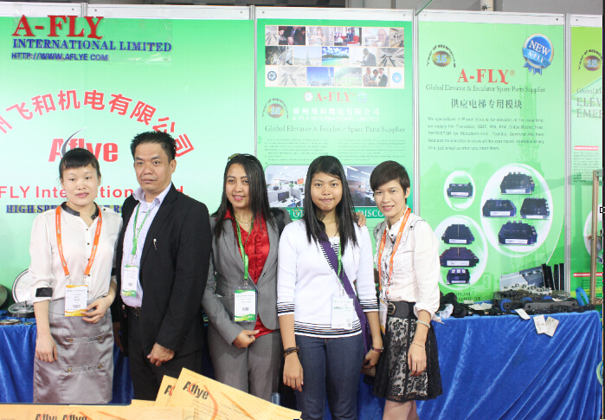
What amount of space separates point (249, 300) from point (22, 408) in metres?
0.94

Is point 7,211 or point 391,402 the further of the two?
point 7,211

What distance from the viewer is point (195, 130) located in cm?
292

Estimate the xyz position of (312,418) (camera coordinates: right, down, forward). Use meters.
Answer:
(0.04, 0.89, 1.61)

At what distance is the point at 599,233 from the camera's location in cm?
310

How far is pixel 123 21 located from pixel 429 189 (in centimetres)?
271

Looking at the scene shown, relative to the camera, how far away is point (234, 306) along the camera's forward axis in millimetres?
1677

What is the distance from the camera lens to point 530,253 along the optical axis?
312 cm

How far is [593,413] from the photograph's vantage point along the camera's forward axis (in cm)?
251

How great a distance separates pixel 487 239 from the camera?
10.1ft

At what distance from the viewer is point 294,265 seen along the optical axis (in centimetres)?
166

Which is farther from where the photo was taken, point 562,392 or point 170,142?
point 562,392

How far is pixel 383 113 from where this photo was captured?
3.00 metres

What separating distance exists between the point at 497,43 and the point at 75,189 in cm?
321

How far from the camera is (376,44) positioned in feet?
9.74

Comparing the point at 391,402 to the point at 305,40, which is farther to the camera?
the point at 305,40

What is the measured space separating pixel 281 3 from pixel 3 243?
442 cm

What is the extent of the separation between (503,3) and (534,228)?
1.84 meters

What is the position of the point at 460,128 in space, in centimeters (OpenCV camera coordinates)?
(129, -66, 306)

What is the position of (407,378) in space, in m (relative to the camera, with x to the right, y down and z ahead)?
(0.48, 0.77, 1.72)

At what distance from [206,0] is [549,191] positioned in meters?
3.91
